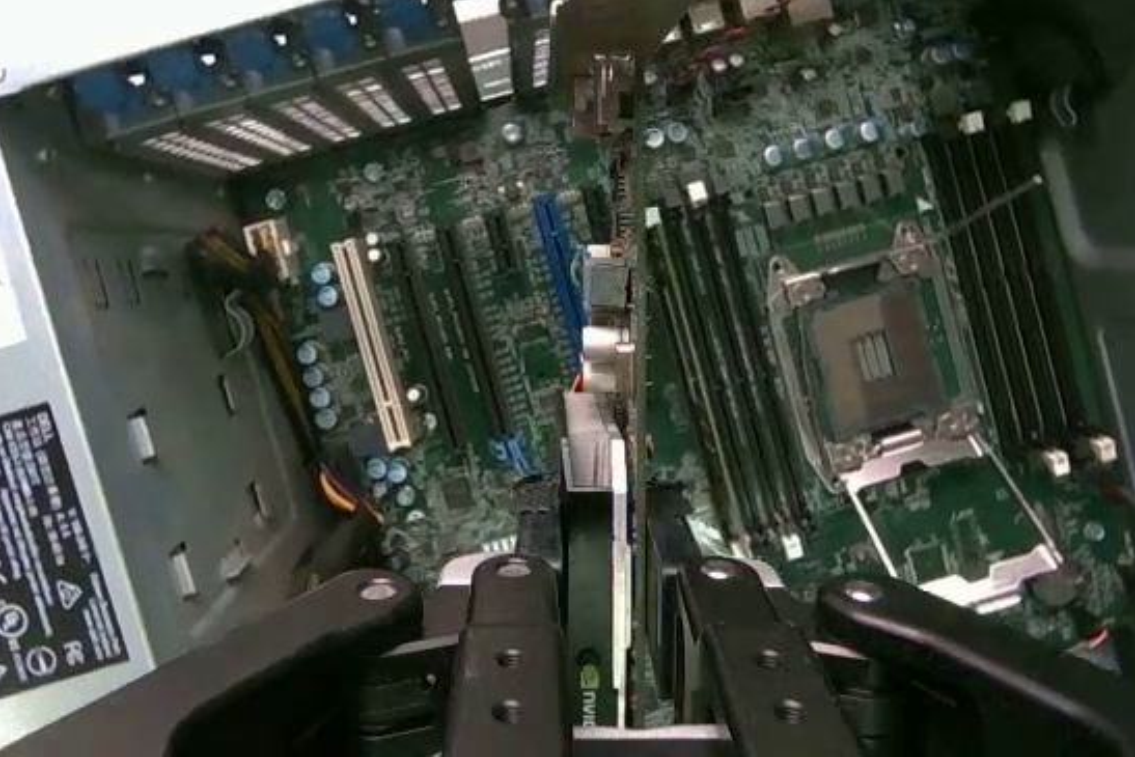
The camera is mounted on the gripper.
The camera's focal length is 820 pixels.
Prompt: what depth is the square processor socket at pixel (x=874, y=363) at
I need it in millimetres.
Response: 344 millimetres

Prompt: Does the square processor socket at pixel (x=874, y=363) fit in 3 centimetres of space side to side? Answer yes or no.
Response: No

